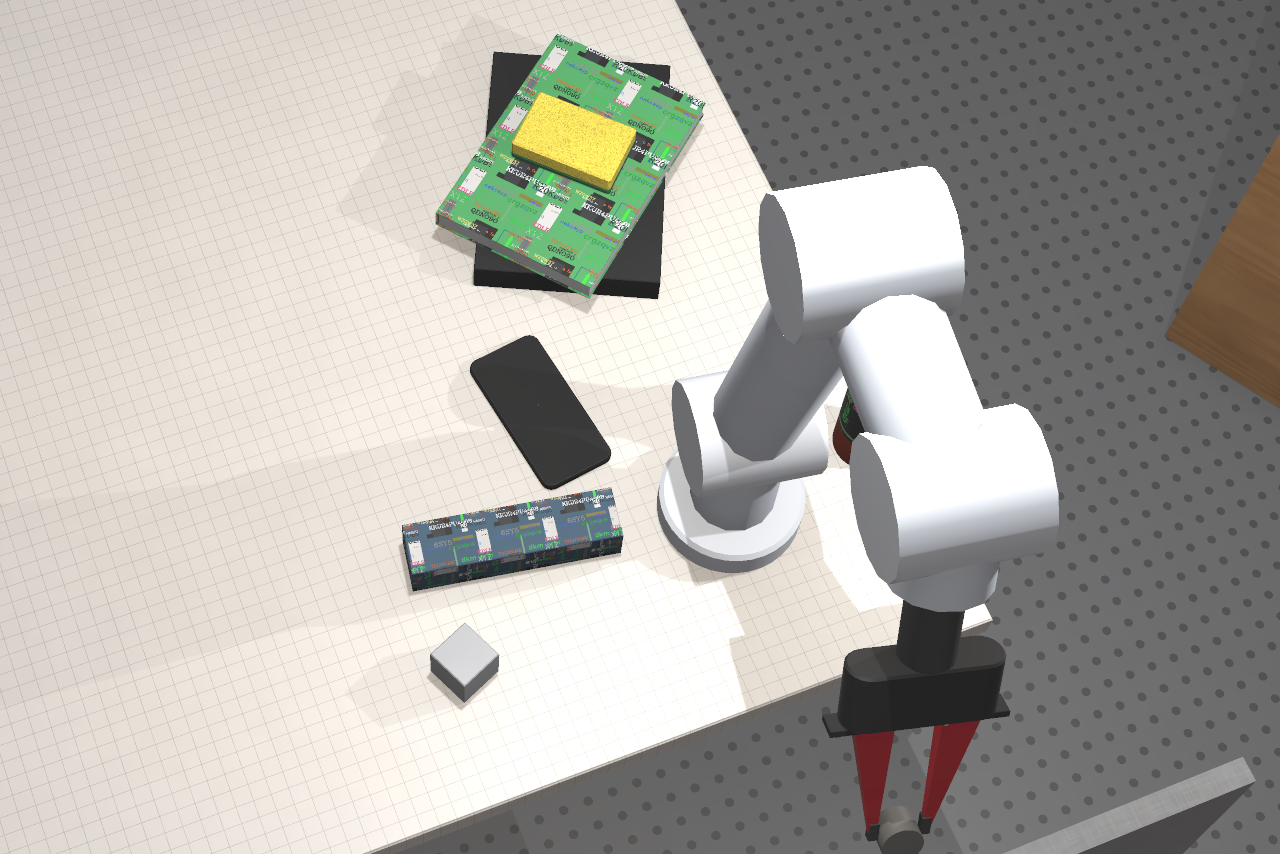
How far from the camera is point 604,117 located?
7.024ft

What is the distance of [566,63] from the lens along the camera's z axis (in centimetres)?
219.7

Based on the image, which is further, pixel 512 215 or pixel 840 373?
pixel 512 215

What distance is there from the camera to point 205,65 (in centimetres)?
222.9

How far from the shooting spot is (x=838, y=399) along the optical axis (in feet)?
6.916

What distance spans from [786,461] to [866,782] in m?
0.340

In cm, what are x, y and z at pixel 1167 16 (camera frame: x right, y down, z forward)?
(76.4, -59.5, 324.4)

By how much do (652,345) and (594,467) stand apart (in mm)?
144

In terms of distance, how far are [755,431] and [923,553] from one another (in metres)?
0.359

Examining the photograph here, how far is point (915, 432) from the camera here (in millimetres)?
1451

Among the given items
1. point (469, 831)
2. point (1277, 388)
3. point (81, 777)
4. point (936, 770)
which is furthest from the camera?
point (1277, 388)

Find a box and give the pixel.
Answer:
[512, 539]

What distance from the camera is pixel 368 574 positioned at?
199.3 cm

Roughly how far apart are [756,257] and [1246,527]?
1.011 meters

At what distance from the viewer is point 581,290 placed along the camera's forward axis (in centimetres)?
210.0

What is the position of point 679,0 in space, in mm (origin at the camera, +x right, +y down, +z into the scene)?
(56, -608, 3194)

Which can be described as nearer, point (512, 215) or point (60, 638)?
point (60, 638)

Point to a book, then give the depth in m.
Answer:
[556, 206], 2.121 m

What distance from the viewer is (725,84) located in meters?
3.133
